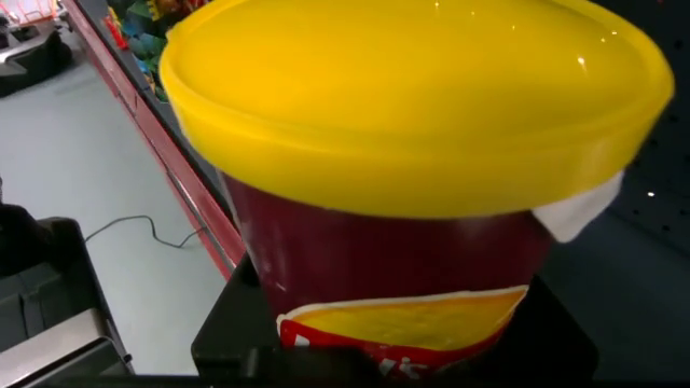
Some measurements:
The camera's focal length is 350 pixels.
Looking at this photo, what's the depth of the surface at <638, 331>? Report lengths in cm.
25.9 centimetres

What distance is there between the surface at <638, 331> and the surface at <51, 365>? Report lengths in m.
0.624 metres

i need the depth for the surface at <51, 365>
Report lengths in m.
0.443 metres

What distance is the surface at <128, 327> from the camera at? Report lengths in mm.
1238 millimetres

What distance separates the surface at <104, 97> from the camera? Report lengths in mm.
2102 millimetres

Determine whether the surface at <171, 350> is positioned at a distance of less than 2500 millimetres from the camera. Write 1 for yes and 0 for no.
1

